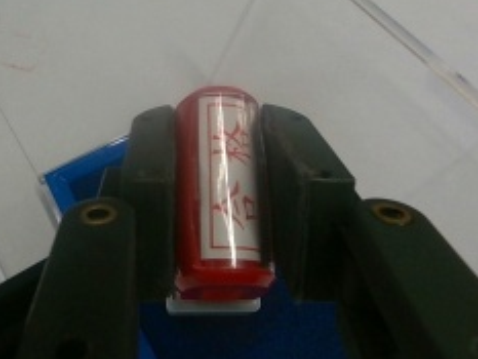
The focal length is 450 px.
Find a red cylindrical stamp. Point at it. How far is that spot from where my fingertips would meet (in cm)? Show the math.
Where the fingertips would meet: pixel (213, 144), depth: about 11.2 cm
Red cylindrical stamp: pixel (224, 267), depth: about 7.8 cm
Forward = object depth - fingertip depth = 7.8 - 11.2 = -3.4 cm
Right of the fingertips: about -0.1 cm
Down from the fingertips: about 2.0 cm
Distance = sqrt(forward^2 + right^2 + down^2) = sqrt((-3.4)^2 + (-0.1)^2 + 2.0^2) = 3.9 cm
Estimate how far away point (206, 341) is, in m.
0.159
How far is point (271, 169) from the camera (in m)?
0.087
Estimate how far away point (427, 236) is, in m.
0.064
